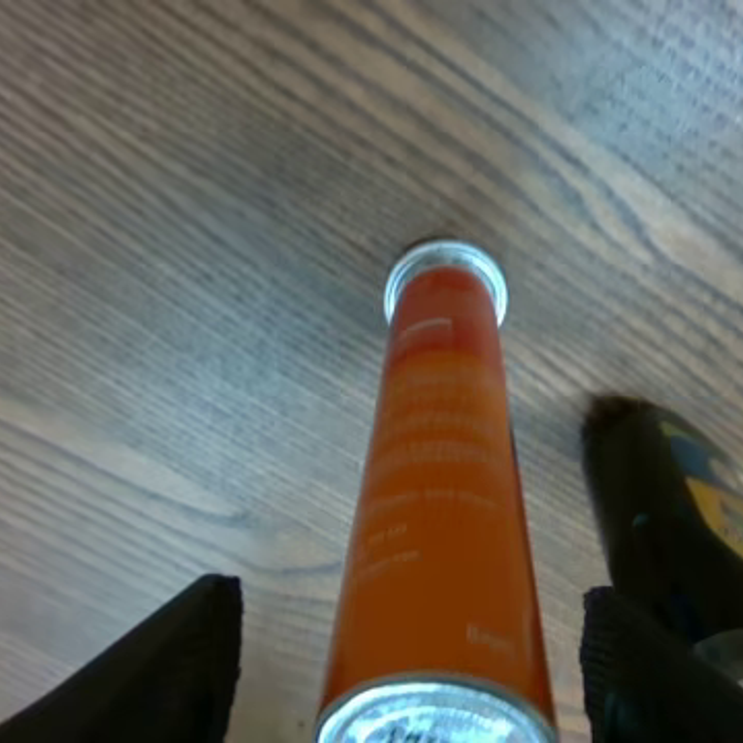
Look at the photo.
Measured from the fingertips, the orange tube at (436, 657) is 0.023 m away.
